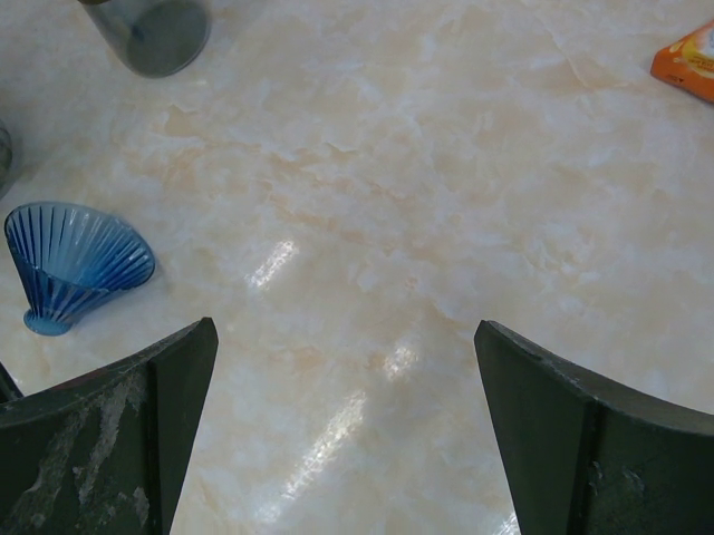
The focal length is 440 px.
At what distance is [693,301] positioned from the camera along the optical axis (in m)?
0.26

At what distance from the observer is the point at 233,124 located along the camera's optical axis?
35.8 centimetres

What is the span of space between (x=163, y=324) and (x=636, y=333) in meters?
0.32

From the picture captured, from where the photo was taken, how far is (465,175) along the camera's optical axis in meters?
0.31

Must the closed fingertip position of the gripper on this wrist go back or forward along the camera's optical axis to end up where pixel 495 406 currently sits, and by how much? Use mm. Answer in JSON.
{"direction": "back", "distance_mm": 18}

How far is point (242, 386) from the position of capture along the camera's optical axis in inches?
11.96

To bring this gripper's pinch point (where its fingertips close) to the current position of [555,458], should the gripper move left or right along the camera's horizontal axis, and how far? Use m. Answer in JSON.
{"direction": "right", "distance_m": 0.047}

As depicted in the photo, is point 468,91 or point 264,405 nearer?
point 264,405

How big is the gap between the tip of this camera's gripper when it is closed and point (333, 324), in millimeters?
153

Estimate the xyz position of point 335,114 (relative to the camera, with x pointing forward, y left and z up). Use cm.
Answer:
(34.0, 1.7, 12.2)

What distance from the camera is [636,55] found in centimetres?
30.1

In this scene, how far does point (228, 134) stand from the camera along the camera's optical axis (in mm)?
357

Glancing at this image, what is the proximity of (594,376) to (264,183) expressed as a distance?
287 millimetres

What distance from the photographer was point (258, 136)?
35.0 cm

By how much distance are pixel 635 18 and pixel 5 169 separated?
19.93 inches

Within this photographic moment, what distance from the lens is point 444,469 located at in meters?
0.27

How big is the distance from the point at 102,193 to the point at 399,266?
0.866ft

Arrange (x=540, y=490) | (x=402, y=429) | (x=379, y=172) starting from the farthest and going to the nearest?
(x=379, y=172)
(x=402, y=429)
(x=540, y=490)

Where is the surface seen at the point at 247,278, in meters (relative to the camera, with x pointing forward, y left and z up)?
(0.323, 0.081, -0.005)

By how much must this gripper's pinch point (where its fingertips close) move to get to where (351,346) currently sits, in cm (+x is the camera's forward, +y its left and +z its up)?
(14.6, 0.0, -3.0)

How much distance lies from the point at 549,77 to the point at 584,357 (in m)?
0.20

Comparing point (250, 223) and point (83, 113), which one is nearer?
point (250, 223)

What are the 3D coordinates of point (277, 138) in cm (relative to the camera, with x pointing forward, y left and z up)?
(34.5, 6.3, 10.5)

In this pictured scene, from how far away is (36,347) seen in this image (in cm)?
34.7

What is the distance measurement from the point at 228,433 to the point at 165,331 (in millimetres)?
90

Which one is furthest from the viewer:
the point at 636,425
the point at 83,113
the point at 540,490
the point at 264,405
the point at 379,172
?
the point at 83,113
